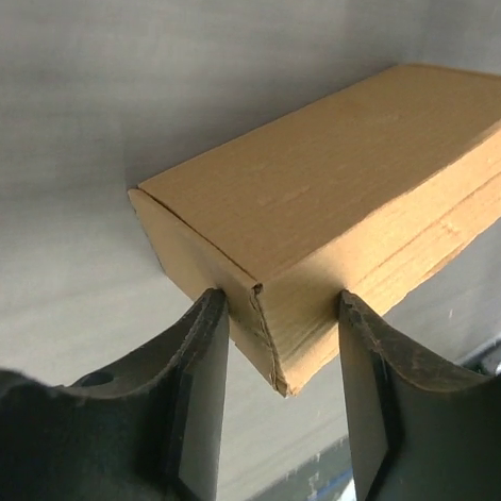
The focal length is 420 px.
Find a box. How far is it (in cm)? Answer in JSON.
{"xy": [357, 182], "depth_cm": 15.6}
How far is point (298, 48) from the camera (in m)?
0.20
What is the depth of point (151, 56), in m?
0.16
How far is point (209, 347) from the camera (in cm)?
9.6
